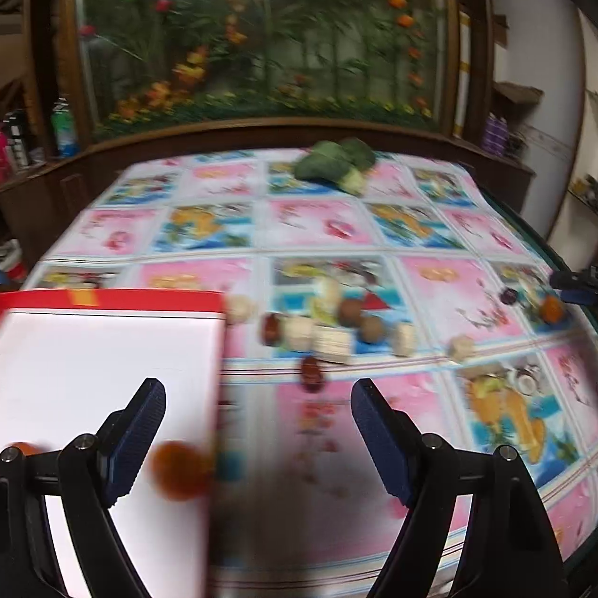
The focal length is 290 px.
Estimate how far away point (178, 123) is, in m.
1.08
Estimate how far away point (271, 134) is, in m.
1.08
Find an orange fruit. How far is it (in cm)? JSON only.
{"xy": [179, 471], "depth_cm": 15.0}
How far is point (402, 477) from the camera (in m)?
0.06
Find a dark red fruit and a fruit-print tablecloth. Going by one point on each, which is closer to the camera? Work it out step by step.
Dark red fruit: pixel (311, 374), depth ≈ 18.8 cm
Fruit-print tablecloth: pixel (356, 230), depth ≈ 34.2 cm
Compare the depths: 18.8 < 34.2
Closer to the camera: dark red fruit
